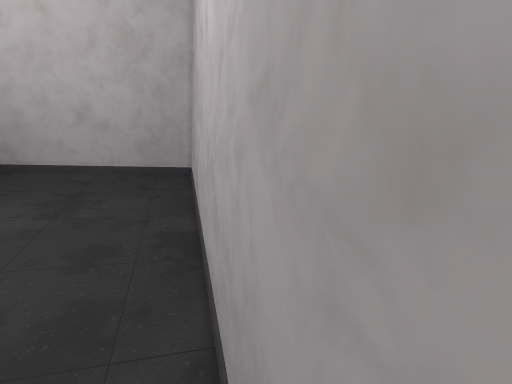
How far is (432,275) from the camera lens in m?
0.15

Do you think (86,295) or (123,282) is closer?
(86,295)

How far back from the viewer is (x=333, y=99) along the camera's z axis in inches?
9.70

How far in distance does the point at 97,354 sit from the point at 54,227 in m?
1.14

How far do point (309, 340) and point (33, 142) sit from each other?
330.3 cm

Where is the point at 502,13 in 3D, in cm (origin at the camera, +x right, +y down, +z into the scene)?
(10.7, -7.7, 11.7)

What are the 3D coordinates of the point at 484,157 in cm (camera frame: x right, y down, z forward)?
(10.5, -1.6, 12.5)

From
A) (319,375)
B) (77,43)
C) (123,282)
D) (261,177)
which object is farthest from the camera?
(77,43)

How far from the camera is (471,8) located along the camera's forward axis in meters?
0.13

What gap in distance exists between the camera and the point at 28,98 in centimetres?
252.0

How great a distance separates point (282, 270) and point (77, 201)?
2292mm

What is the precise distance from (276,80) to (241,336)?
55.2 centimetres

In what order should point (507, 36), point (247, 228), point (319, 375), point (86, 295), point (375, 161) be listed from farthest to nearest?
point (86, 295) → point (247, 228) → point (319, 375) → point (375, 161) → point (507, 36)

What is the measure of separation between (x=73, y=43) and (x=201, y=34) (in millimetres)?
1612

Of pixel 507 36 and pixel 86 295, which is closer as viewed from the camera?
pixel 507 36

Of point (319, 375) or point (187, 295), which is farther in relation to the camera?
point (187, 295)

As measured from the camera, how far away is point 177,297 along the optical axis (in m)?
1.24

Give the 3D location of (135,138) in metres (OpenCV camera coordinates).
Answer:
(-1.275, -0.566, 2.870)

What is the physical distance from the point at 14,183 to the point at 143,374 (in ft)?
7.95

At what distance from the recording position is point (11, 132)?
8.442 ft

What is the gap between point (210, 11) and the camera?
3.876 feet

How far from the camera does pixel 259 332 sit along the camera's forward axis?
1.587 feet

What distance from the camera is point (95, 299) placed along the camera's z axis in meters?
1.18
